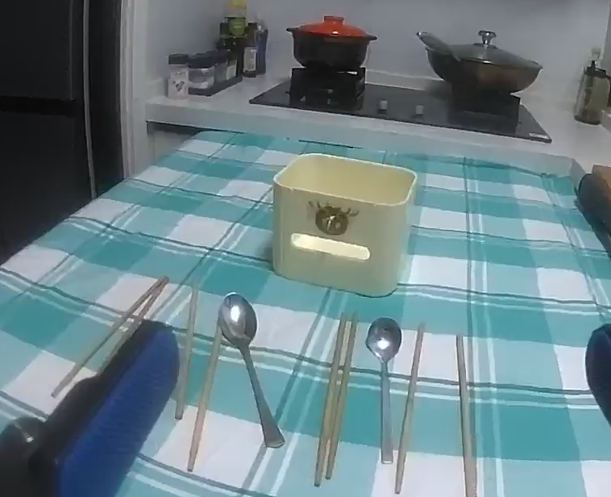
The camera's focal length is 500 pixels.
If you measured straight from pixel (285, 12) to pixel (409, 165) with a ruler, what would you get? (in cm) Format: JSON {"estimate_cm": 85.3}
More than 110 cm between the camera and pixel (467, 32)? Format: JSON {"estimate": true}
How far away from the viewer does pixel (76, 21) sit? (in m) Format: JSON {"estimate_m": 1.054}
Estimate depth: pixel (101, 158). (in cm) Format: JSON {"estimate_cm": 119.5}
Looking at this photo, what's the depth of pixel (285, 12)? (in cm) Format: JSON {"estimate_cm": 152.4}
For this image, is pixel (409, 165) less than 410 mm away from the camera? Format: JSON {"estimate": false}
